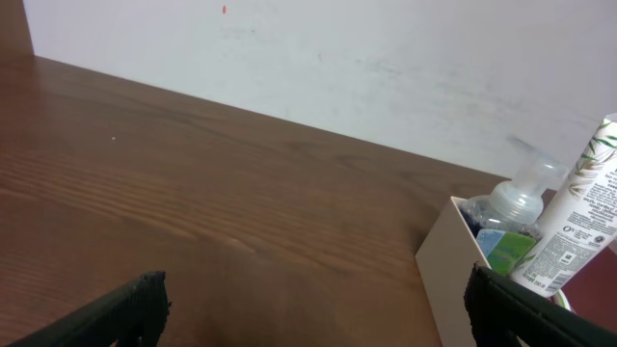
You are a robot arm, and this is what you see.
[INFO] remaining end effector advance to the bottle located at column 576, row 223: 167 millimeters
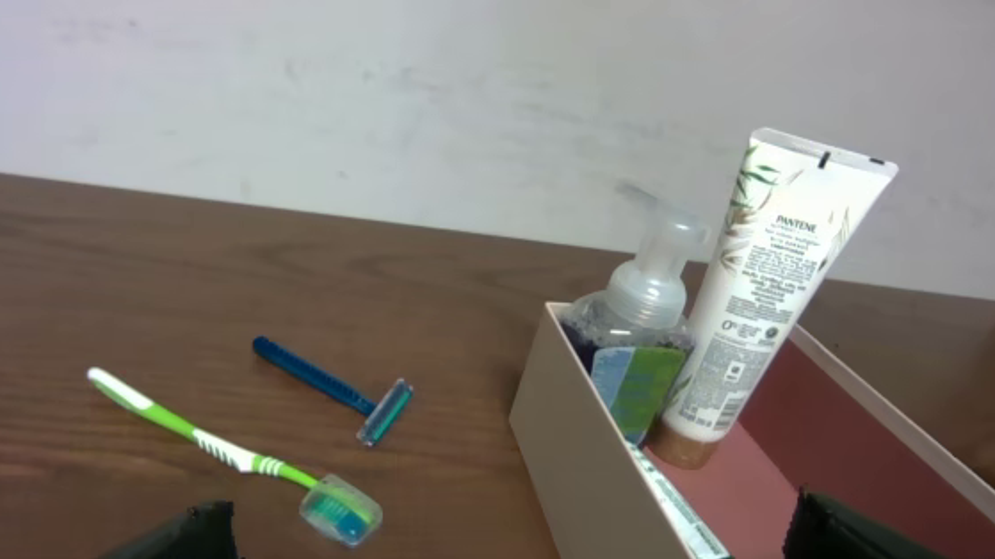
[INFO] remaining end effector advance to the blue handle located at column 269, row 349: 257 millimeters
